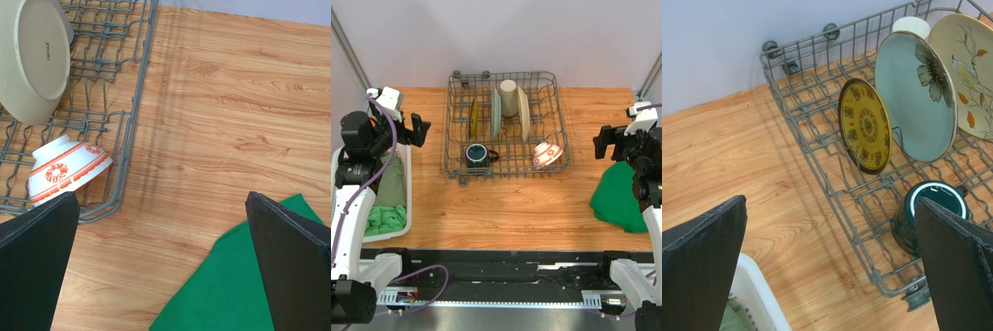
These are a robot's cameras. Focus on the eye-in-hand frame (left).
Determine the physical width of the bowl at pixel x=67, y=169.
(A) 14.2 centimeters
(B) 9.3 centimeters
B
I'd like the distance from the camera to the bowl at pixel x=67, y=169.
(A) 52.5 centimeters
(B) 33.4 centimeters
B
